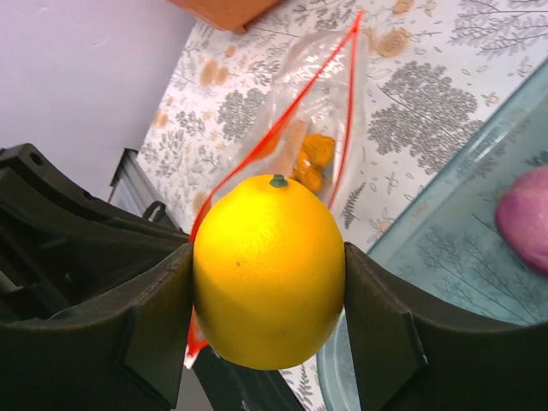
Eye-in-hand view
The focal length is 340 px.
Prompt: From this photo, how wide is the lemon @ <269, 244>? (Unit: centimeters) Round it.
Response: around 6 cm

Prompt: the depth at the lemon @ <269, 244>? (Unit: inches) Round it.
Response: around 4 in

